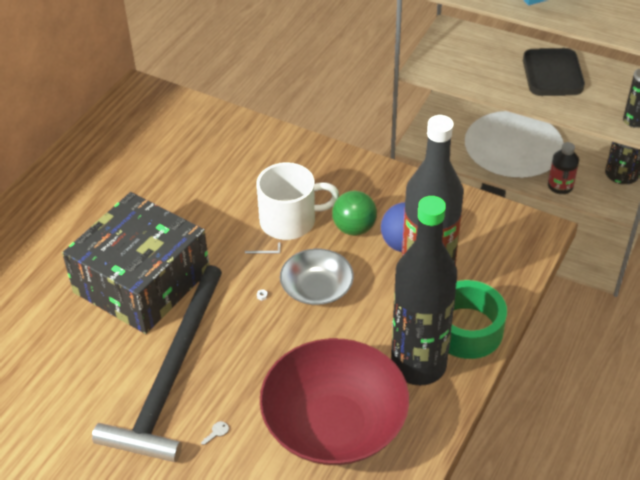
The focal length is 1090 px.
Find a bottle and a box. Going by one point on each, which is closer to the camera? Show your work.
Bottle: at (424, 300), depth ≈ 131.3 cm
Box: at (137, 261), depth ≈ 148.2 cm
Depths: 131.3 < 148.2
Answer: bottle
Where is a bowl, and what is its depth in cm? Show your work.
Pixel: (334, 401)
Opposite edges: (287, 353), (382, 449)
Apparent size = √((382 − 287)² + (449 − 353)²) = 135 px
Physical size ≈ 17.8 cm
Distance from the camera = focal length × physical size ÷ apparent size = 1090 × 17.8 ÷ 135 = 143.7 cm
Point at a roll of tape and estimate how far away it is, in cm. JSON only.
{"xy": [487, 306], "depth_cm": 150.5}
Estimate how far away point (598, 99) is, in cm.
249.2
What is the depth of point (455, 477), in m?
2.390
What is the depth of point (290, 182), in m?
1.650
